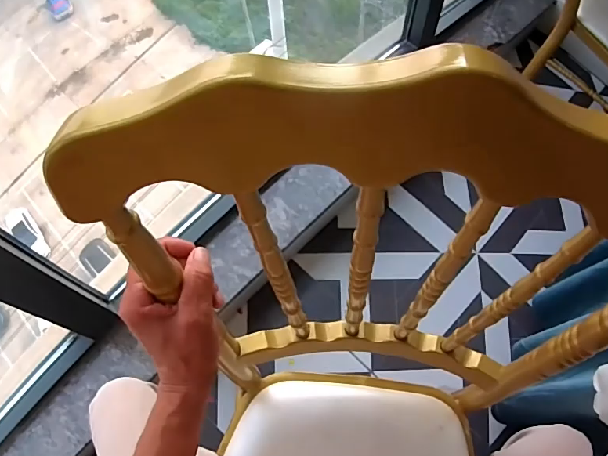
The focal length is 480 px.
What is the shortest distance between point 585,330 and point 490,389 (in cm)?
18.9

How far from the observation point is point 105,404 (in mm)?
603

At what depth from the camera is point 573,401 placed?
62.9 cm

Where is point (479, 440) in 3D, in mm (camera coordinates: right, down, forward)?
(402, 462, 951)

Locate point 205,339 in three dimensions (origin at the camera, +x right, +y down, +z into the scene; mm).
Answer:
(-74, 83, 349)

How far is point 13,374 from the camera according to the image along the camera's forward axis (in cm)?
86.4

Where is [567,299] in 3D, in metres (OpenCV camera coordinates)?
(0.536, 0.126, 0.864)

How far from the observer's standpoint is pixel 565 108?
0.704 ft

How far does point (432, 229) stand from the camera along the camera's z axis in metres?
1.16

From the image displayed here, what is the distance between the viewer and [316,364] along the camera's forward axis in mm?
1078

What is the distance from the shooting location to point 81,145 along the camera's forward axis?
0.701ft

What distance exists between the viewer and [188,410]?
355 millimetres

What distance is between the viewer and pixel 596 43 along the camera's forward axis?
88.8cm
